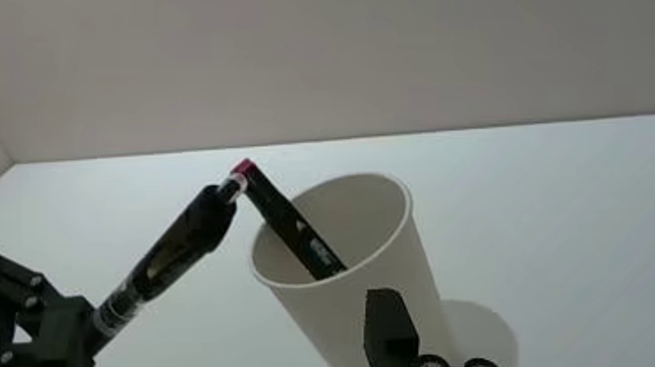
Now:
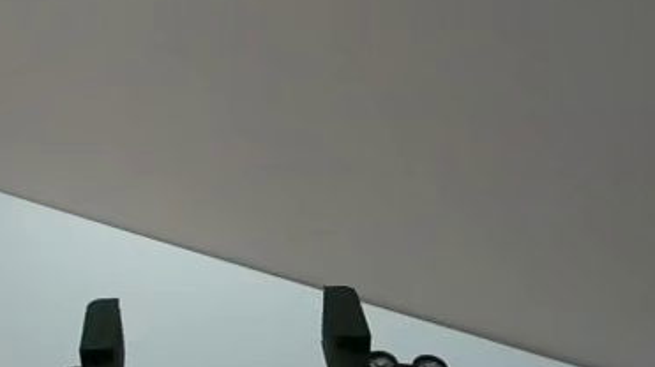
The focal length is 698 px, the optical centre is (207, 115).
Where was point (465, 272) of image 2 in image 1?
[470, 78]
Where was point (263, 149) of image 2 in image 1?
[298, 39]
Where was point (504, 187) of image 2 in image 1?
[476, 2]
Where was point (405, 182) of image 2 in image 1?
[408, 25]
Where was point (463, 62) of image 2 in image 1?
out of view
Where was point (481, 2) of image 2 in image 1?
out of view
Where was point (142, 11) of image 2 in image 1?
out of view
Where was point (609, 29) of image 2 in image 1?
out of view
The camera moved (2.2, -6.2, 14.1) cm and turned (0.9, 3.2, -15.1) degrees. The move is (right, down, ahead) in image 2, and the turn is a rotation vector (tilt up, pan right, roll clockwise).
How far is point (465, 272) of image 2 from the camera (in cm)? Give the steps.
Match in image 1: (470, 78)
Lens distortion: small
With the camera's turn undone = (470, 78) rotated by (-0.9, -3.2, 15.1) degrees = (426, 153)
Disparity in y = 153 - 272 = -119 px
Pixels from centre = 153 - 115 = 38 px
Depth = (focal length * move down - pixels from centre * move ahead) / disparity = (698 * (-6.2) - 38 * 14.1) / (-119) = (-4327.6 - 535.8) / (-119) = -4863.4 / (-119) = 40.9 cm
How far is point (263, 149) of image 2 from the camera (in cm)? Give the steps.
Match in image 1: (298, 39)
Lens distortion: small
With the camera's turn undone = (298, 39) rotated by (-0.9, -3.2, 15.1) degrees = (274, 71)
Disparity in y = 71 - 149 = -78 px
Pixels from centre = 71 - 115 = -44 px
Depth = (focal length * move down - pixels from centre * move ahead) / disparity = (698 * (-6.2) - (-44) * 14.1) / (-78) = (-4327.6 - (-620.4)) / (-78) = -3707.2 / (-78) = 47.5 cm
